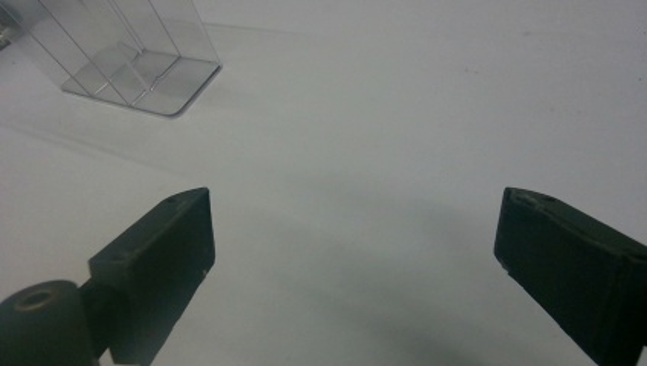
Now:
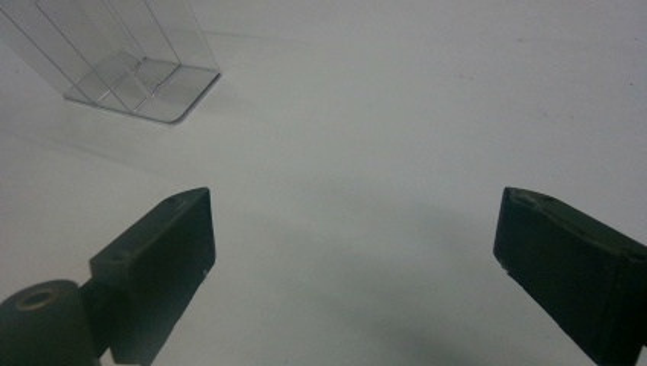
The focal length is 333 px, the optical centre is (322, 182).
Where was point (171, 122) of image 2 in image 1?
[171, 115]
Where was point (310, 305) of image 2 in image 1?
[311, 303]
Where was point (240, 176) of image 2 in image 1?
[240, 170]
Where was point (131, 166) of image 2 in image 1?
[130, 160]
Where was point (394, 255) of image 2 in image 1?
[396, 252]
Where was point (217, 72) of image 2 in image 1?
[217, 64]
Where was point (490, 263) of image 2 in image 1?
[491, 261]
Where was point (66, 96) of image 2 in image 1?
[64, 89]
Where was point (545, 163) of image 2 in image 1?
[551, 161]
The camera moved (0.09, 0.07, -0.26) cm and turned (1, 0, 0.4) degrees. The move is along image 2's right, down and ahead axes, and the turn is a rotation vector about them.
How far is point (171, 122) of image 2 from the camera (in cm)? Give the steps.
In image 1: (171, 115)
Lens distortion: small
Corrected for the turn = (171, 115) rotated by (-1, 0, -0.4) degrees = (171, 122)
Disparity in x = 171 - 171 = 0 px, too small to triangulate
Depth by eye ~ 22.8 cm
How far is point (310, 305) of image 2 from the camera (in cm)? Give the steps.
In image 1: (311, 303)
Lens distortion: small
Corrected for the turn = (311, 303) rotated by (-1, 0, -0.4) degrees = (312, 310)
Disparity in y = 310 - 305 = 5 px, too small to triangulate
Depth by eye ~ 14.2 cm
